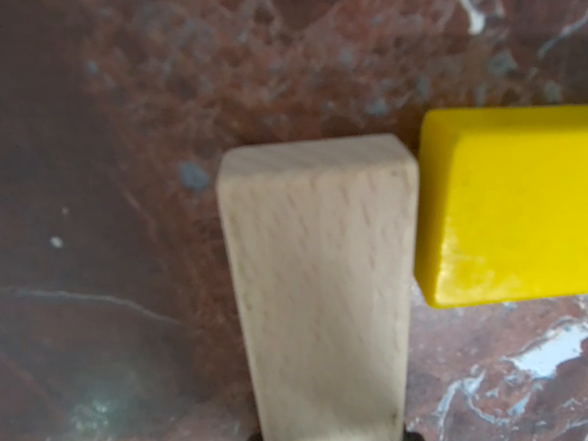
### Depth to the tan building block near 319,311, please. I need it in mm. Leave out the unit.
63

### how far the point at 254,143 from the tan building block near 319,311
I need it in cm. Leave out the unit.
2.9

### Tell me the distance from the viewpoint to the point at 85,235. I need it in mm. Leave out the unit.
73

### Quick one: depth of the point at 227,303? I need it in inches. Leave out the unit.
3.2

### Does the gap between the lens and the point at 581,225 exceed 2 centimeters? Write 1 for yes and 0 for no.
1

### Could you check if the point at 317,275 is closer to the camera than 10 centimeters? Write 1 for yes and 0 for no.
1

